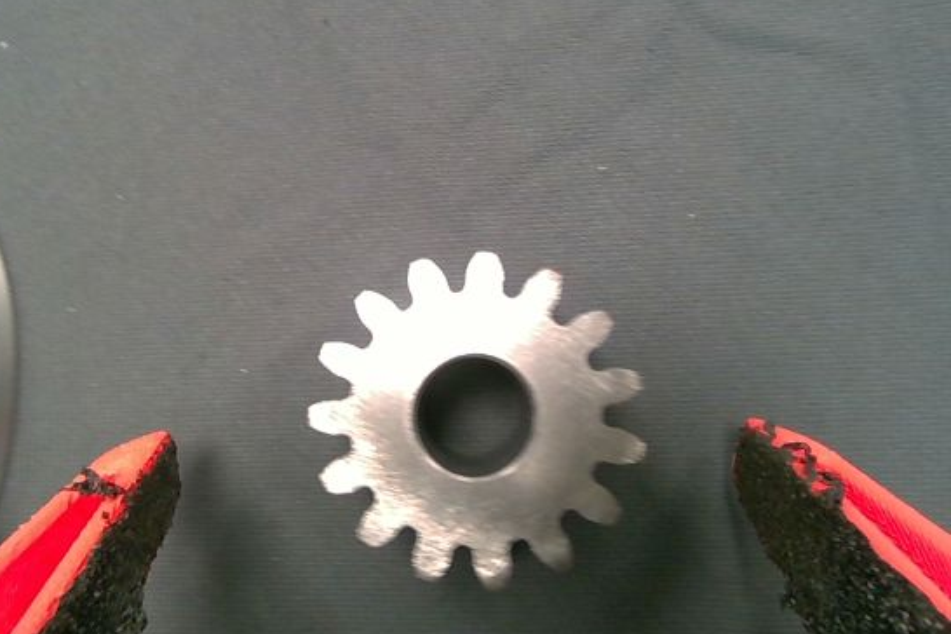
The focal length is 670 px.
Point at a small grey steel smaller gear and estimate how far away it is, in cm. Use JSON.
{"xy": [453, 511], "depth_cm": 8.3}
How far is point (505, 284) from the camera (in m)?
0.110
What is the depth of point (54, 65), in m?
0.124
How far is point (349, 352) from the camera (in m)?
0.088
